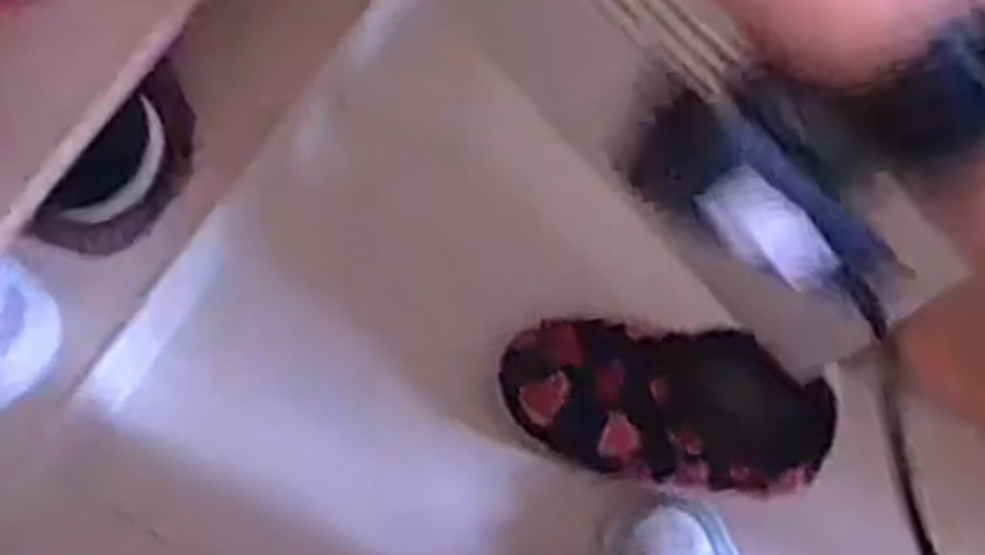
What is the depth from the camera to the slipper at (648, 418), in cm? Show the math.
Edges: (499, 392), (838, 422)
Physical size across the view: about 20.7 cm
Size in the image = sqrt((838 - 499)^2 + (422 - 392)^2) = 340 px
Focal length: about 1370 px
Distance = focal length * physical size / size in the image = 1370 * 20.7 / 340 = 83.4 cm
